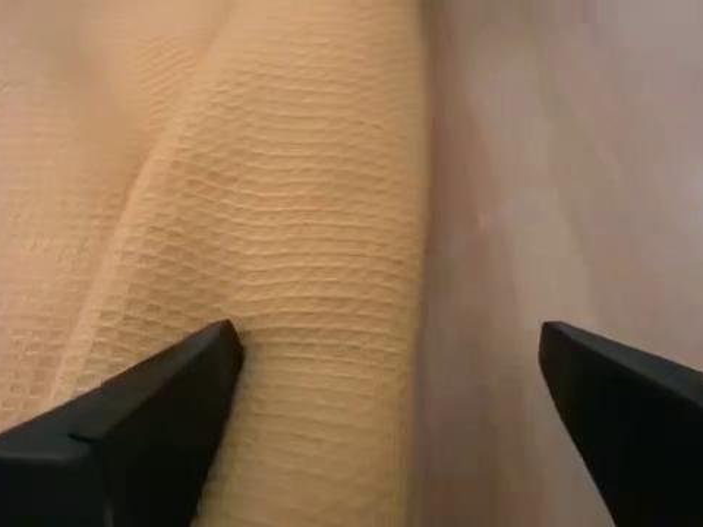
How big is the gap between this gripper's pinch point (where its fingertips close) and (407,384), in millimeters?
18

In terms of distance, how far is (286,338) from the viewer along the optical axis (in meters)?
0.123

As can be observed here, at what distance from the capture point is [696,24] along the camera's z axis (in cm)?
18.6

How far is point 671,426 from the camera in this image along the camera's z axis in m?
0.070

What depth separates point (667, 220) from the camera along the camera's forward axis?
0.477 ft

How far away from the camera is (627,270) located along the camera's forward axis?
138mm

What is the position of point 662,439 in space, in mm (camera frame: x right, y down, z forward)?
(47, 27, 71)

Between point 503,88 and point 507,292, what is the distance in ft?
0.259

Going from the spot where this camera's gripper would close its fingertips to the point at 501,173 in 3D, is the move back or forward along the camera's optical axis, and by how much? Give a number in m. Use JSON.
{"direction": "forward", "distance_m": 0.043}

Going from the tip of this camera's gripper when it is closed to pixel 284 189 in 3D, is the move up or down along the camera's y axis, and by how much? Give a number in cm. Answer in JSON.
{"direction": "up", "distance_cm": 4.2}

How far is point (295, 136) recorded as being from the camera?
5.55 inches

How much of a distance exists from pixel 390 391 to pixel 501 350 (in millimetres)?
32

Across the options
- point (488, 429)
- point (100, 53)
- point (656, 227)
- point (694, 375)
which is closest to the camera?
point (694, 375)

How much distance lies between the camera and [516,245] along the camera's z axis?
141 millimetres

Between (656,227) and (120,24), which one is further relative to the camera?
(120,24)

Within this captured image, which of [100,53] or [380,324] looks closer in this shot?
[380,324]

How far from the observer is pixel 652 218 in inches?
5.74

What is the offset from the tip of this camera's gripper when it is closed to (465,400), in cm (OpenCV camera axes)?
(2.1, 1.4, 1.1)

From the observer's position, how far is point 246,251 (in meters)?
0.130

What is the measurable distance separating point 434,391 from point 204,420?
5.9cm

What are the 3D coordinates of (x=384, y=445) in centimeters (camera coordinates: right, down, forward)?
(0.8, 4.4, 11.3)

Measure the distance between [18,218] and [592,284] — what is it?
0.581 feet

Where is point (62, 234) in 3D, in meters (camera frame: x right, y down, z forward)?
(-0.091, -0.009, 0.147)

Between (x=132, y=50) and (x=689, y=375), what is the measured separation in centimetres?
19.5

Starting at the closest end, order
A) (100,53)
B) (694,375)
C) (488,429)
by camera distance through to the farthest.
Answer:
1. (694,375)
2. (488,429)
3. (100,53)

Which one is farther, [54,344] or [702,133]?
[702,133]

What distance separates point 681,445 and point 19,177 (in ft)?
0.613
